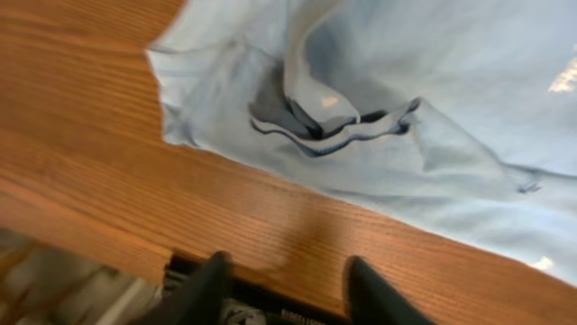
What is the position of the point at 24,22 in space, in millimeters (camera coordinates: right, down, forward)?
(-216, -115, 237)

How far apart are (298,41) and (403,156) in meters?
0.11

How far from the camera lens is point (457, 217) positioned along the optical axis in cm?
22.0

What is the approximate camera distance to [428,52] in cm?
18.8

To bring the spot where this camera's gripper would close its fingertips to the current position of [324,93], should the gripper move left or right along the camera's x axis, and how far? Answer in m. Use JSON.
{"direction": "right", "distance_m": 0.023}

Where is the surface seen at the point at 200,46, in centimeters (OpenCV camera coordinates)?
(-6.5, -8.6, 21.4)

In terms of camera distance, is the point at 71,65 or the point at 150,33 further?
the point at 71,65

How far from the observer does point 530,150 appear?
19.9 centimetres

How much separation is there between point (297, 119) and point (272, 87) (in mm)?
30

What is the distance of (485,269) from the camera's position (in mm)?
246

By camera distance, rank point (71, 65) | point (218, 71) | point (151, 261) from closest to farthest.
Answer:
point (218, 71) → point (71, 65) → point (151, 261)

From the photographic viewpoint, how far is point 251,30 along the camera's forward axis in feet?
0.67

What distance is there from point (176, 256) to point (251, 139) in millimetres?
168

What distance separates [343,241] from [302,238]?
0.04m

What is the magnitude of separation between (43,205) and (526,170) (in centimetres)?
46.0

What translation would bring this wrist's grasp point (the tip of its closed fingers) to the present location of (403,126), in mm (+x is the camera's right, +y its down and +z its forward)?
(79, -59, 105)

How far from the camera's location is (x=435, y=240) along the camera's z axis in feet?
0.80

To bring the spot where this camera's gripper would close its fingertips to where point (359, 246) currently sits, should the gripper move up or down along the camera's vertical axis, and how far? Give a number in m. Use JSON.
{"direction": "down", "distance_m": 0.041}

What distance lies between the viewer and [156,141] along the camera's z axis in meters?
0.26

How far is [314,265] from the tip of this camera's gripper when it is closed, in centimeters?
19.9

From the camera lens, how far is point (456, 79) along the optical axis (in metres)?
0.19

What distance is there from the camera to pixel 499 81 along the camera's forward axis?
7.32 inches

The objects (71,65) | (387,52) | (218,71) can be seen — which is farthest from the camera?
(71,65)

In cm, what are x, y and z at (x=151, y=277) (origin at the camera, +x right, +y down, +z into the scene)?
(-16.1, 13.3, 33.8)

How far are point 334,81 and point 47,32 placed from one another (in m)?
0.24

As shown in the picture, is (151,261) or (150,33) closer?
(150,33)

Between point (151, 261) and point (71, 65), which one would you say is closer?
point (71, 65)
